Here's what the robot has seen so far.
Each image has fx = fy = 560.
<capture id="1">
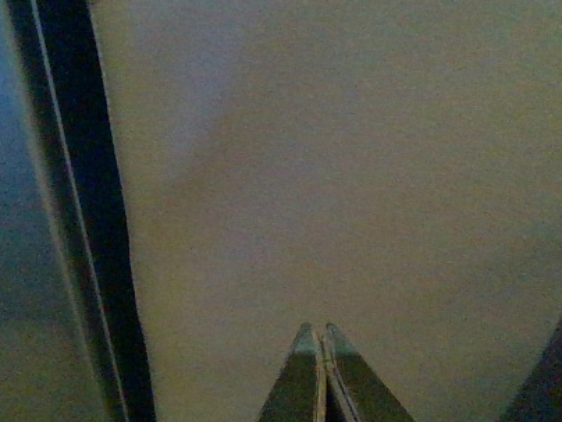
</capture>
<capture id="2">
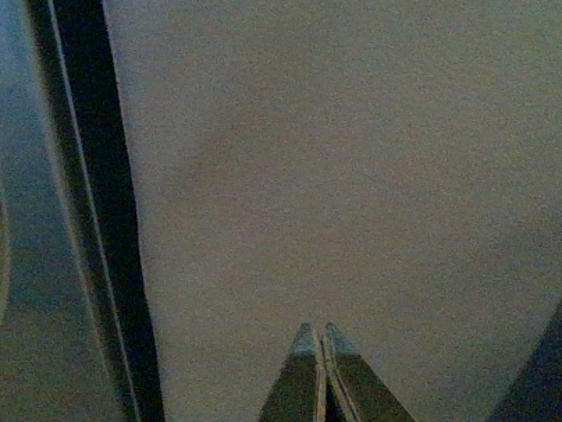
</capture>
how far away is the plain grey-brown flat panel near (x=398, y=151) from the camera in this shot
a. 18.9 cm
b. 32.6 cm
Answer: b.
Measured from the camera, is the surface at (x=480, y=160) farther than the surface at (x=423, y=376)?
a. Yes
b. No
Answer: b.
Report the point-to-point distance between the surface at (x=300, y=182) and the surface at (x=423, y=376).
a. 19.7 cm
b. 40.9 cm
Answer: a.
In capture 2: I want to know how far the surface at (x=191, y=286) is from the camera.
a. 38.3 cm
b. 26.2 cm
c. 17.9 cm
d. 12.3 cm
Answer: a.
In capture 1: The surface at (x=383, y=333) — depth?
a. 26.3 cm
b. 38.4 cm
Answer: b.
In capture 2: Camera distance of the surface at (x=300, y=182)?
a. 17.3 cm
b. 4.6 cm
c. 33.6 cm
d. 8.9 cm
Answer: c.
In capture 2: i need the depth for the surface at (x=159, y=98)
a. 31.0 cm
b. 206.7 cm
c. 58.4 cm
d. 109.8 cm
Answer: a.
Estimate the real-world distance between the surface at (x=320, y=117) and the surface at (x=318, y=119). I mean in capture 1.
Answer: 0.1 cm
